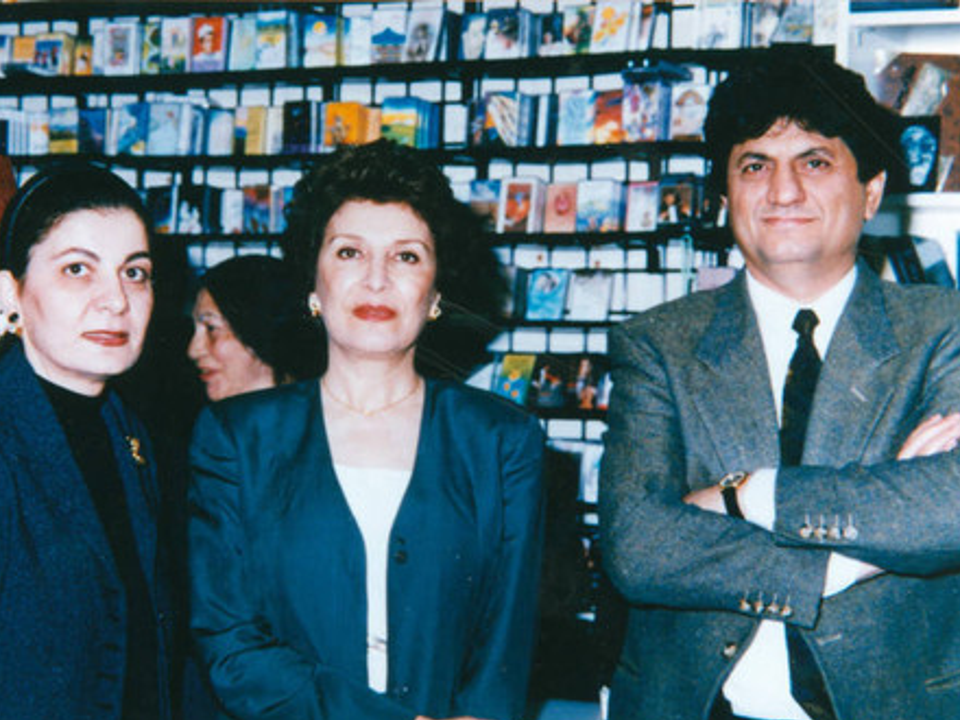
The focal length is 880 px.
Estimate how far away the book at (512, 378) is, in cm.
446.9
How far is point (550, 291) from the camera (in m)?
4.54
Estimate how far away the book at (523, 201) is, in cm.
458.6
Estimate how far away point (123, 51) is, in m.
5.14
